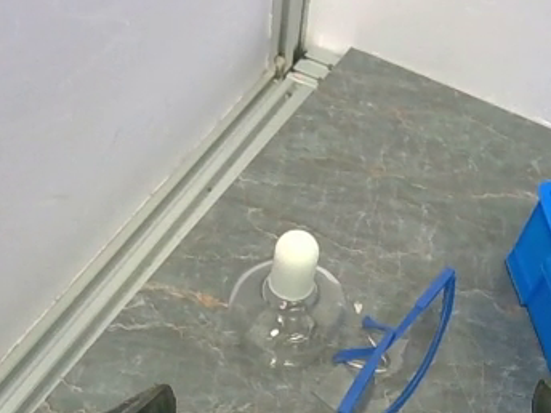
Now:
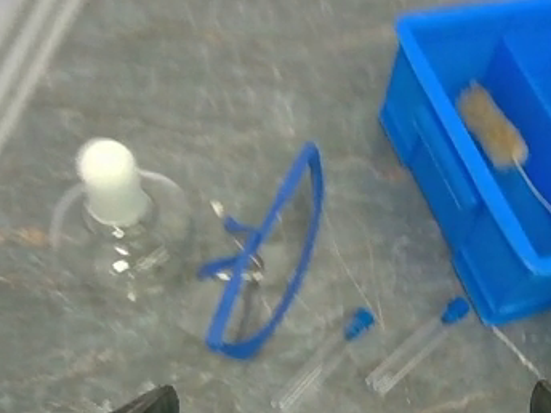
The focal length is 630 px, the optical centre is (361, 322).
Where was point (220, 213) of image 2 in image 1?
[359, 312]
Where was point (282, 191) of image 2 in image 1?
[420, 302]
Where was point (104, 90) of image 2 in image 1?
[284, 198]
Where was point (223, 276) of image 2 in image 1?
[354, 364]
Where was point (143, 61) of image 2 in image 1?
[318, 182]
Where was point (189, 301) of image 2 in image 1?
[322, 379]
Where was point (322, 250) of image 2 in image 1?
[441, 360]
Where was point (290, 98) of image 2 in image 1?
[433, 232]
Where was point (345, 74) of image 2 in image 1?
[481, 221]
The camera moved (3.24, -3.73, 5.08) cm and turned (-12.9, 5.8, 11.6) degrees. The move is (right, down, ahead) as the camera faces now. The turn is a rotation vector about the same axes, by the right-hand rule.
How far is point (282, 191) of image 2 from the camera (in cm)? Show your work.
In image 1: (420, 302)
Lens distortion: small
Corrected for the turn = (420, 302) rotated by (12.9, -5.8, -11.6) degrees = (337, 152)
Disparity in x = 337 - 282 = 55 px
Pixels from centre = 337 - 361 = -24 px
Depth = (focal length × move right - pixels from centre × move ahead) / disparity = (630 × 3.24 - (-24) × 5.08) / 55 = (2041.2 - (-121.92)) / 55 = 2163.12 / 55 = 39.3 cm
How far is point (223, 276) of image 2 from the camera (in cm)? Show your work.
In image 1: (354, 364)
Lens distortion: small
Corrected for the turn = (354, 364) rotated by (12.9, -5.8, -11.6) degrees = (284, 229)
Disparity in x = 284 - 223 = 61 px
Pixels from centre = 284 - 361 = -77 px
Depth = (focal length × move right - pixels from centre × move ahead) / disparity = (630 × 3.24 - (-77) × 5.08) / 61 = (2041.2 - (-391.16)) / 61 = 2432.36 / 61 = 39.9 cm
